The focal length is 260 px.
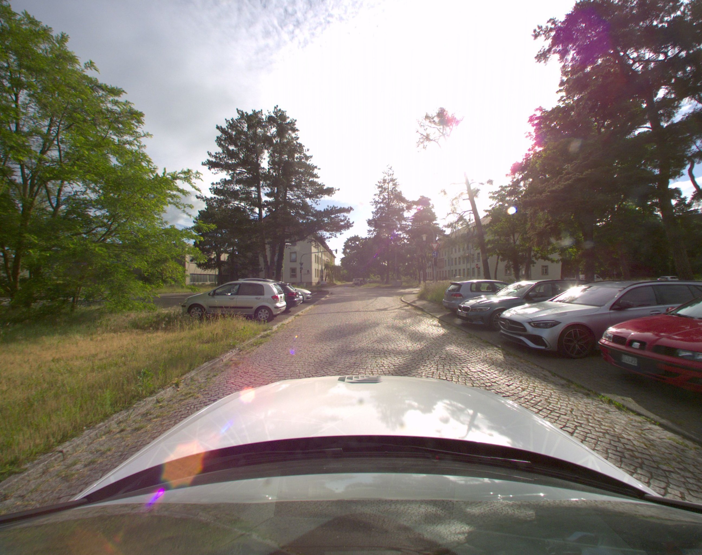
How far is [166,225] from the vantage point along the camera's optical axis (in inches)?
492

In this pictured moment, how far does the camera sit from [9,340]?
239 inches

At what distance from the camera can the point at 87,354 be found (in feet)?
17.9

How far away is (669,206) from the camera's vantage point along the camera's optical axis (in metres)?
10.1

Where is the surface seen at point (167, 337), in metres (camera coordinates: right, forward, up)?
(-4.91, 6.84, -1.59)

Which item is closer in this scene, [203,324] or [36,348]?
[36,348]

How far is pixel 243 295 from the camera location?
9.82 meters

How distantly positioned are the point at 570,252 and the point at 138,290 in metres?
30.7

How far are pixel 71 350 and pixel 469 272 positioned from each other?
74.6m

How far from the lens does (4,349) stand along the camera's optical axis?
17.9ft

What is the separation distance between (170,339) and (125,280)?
301cm

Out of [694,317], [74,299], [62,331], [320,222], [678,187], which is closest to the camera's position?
[694,317]

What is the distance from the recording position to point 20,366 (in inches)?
183

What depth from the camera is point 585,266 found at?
73.7 feet

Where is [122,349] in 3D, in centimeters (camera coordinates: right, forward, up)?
(-518, 583, -161)

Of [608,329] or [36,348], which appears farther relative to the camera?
[36,348]

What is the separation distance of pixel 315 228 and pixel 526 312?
79.8 ft

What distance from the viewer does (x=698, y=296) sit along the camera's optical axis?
14.1 ft

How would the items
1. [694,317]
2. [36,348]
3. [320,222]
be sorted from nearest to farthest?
[694,317]
[36,348]
[320,222]

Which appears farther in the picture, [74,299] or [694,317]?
[74,299]

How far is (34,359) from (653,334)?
411 inches

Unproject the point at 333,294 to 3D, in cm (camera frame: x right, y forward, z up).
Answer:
(-243, 2872, -203)

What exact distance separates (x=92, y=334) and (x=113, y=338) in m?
0.71
